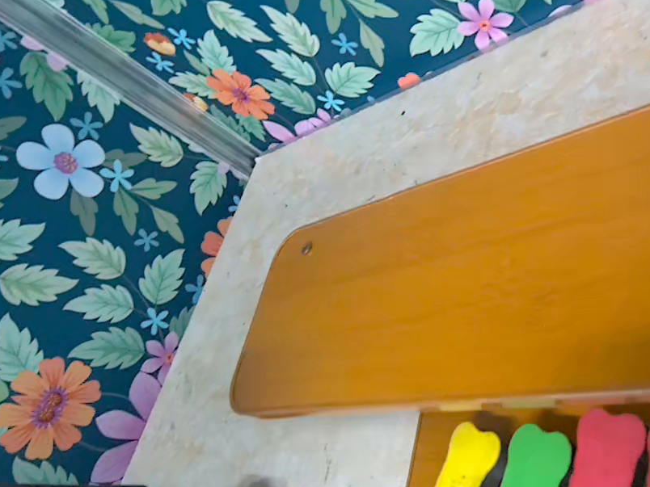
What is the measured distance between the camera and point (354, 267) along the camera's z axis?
0.267 meters

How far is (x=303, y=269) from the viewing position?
0.304 m

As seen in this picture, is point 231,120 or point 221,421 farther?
point 231,120

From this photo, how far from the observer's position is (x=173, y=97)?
0.883 meters

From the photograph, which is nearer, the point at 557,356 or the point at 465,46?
the point at 557,356

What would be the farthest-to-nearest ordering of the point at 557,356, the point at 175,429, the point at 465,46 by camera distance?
the point at 175,429 → the point at 465,46 → the point at 557,356

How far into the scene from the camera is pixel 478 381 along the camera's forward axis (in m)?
0.175

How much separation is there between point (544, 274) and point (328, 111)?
2.103ft

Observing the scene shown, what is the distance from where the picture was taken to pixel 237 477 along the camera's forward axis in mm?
532

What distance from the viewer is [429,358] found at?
0.651 ft

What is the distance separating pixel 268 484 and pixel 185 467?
150 millimetres

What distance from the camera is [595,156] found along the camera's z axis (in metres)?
0.174

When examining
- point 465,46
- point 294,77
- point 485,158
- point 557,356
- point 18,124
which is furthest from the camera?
point 18,124

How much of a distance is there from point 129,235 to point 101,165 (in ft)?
0.301

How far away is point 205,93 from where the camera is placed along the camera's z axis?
85.7cm

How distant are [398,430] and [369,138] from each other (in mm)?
343

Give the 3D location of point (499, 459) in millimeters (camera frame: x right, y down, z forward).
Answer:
(97, 114, 290)

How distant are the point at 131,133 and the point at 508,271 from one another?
0.778 m

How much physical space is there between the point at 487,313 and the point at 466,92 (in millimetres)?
393

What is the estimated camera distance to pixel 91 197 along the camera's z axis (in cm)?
84.1

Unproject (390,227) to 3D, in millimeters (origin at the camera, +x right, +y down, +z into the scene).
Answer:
(33, -7, 258)

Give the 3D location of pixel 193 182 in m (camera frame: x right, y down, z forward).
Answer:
(-0.180, -0.086, 0.921)

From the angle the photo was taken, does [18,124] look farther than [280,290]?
Yes
